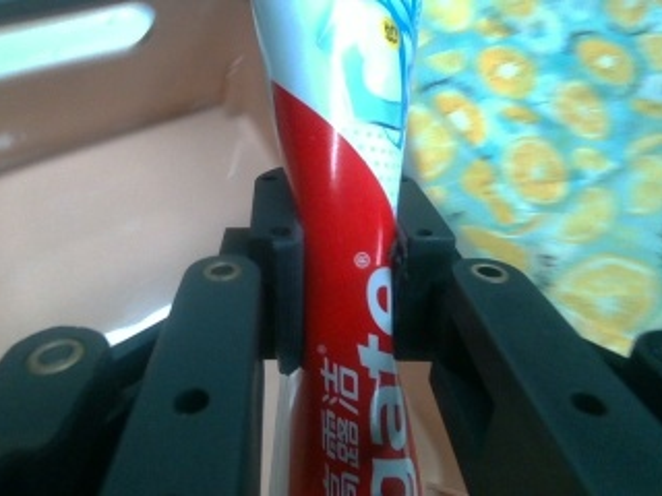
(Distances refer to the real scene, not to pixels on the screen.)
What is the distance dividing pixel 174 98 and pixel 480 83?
0.211 m

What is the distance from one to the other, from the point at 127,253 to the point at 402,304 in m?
0.171

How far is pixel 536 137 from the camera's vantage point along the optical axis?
321 millimetres

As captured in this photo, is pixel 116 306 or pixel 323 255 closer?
pixel 323 255

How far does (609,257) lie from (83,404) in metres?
0.318

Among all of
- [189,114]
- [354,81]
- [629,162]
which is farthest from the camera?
[629,162]

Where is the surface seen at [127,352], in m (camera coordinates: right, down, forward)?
(-0.032, 0.017, 0.069)

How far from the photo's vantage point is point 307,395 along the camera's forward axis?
9.1 centimetres

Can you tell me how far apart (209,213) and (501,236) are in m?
0.177

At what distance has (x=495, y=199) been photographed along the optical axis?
0.291 m

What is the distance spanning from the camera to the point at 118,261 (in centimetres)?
21.4

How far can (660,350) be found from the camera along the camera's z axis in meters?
0.067

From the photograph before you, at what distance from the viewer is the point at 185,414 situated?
0.054 m

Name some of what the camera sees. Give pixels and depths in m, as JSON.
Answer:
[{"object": "tube", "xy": [348, 156], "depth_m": 0.090}]

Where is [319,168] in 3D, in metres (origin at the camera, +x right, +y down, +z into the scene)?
(-0.002, -0.016, 0.091)

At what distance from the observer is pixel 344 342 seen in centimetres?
8.8

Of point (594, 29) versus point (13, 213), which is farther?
point (594, 29)

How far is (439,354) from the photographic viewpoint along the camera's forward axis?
0.088 meters
